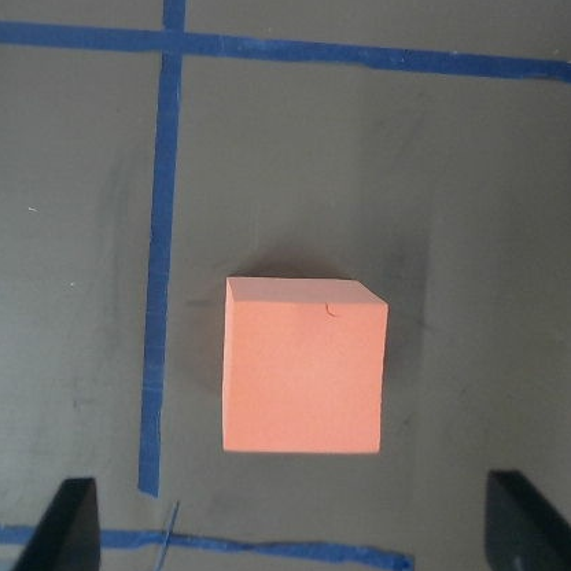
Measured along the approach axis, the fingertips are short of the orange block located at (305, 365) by 88 mm.
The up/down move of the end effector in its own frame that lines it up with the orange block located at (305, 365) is 8 mm up.
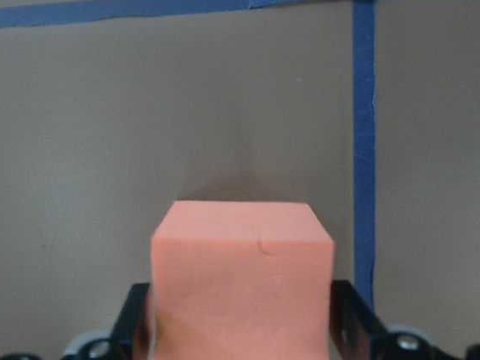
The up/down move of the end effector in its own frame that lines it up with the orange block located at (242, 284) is 19 mm up.
